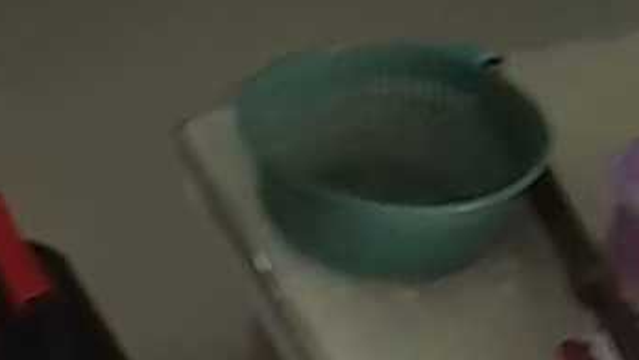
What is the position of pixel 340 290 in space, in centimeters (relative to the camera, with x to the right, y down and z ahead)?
(1.1, 6.0, 59.4)

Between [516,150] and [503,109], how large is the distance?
24mm

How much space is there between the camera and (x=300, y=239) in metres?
0.577

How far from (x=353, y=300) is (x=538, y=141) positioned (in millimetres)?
129

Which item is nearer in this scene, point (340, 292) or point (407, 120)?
point (340, 292)

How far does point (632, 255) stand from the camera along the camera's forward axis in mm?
589

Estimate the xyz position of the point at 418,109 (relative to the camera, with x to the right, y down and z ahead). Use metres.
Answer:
(0.060, -0.043, 0.680)

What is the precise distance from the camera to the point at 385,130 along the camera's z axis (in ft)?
2.245

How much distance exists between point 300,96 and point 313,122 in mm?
23

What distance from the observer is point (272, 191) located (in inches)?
22.30

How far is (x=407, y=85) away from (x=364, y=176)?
68mm

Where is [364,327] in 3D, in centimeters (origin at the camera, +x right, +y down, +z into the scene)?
(2.4, 8.0, 59.7)

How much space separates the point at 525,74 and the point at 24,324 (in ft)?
1.189

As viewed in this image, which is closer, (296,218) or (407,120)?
(296,218)

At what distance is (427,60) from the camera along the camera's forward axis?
0.656 metres

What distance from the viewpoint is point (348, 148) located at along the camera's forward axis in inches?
26.99

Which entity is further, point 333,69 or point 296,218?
point 333,69

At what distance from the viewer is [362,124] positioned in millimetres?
678

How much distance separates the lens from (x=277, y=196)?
1.857 feet

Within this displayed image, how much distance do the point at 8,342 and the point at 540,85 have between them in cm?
39.0

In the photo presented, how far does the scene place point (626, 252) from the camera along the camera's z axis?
1.940 ft
